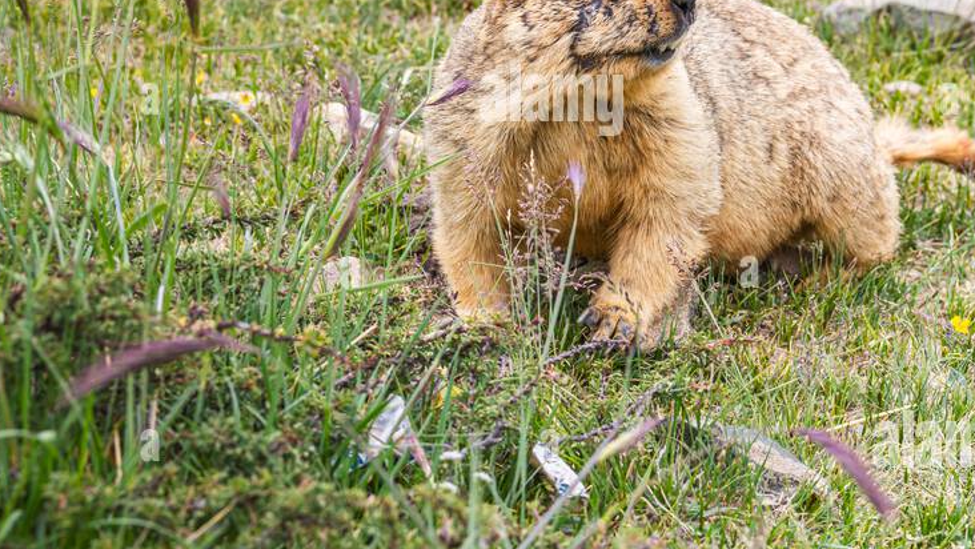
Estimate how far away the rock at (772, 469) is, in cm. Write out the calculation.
Endpoints: (721, 424), (817, 496)
Physical size ≈ 28.6 cm
Apparent size = √((817 − 721)² + (496 − 424)²) = 120 px
Focal length ≈ 1670 px
Depth = focal length × physical size / apparent size = 1670 × 28.6 / 120 = 398.0 cm
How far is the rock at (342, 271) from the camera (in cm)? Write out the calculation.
Endpoints: (319, 274), (371, 274)
Physical size ≈ 13.2 cm
Apparent size = 371 − 319 = 52 px
Depth = focal length × physical size / apparent size = 1670 × 13.2 / 52 = 423.9 cm
